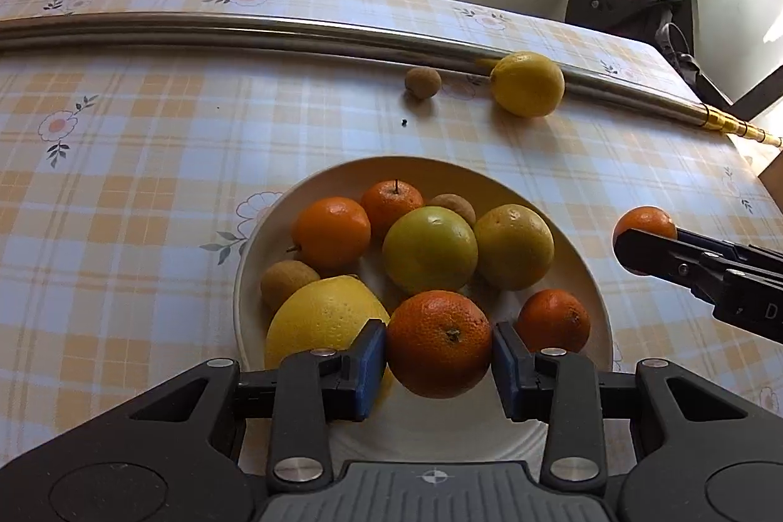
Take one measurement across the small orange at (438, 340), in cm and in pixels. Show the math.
Actual span ~ 3.2 cm
Edge pixels: (438, 290), (438, 398)
Apparent span = 398 - 290 = 108 px
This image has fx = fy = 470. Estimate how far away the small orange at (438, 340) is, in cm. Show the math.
Depth = focal length * actual span / apparent span = 470 * 3.2 / 108 = 13.9 cm
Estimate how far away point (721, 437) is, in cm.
6.0
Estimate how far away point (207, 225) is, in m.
0.241
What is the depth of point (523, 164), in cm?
35.7
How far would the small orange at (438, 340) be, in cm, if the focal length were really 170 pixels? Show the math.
Depth = focal length * actual span / apparent span = 170 * 3.2 / 108 = 5.0 cm
